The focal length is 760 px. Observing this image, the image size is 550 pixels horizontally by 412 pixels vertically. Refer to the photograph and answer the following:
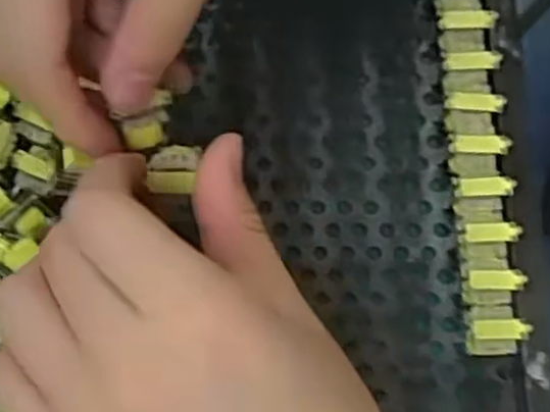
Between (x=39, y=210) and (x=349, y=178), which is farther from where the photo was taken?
(x=349, y=178)

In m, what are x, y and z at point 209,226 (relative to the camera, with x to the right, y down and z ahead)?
(-0.019, 0.006, 0.217)

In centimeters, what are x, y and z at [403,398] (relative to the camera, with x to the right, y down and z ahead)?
(4.5, 6.9, 28.4)

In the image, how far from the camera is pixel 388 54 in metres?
0.32

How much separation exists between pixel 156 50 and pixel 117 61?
1.2 cm

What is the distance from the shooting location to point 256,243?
218 millimetres

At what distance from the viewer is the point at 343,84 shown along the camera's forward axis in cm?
31.1

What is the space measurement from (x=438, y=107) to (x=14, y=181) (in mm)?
166

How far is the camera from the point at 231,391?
183mm

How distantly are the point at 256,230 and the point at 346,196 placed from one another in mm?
86

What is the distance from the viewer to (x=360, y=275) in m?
0.29

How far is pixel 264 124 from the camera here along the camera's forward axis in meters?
0.30

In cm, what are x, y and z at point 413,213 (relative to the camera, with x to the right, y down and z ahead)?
(5.2, 0.3, 30.0)

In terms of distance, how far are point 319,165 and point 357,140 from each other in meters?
0.02

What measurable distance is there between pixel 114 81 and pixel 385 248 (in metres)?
0.13

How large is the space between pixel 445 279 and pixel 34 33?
17.5 cm

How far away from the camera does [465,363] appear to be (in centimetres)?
28.9

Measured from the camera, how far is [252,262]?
0.709ft

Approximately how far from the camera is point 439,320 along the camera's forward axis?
291 millimetres
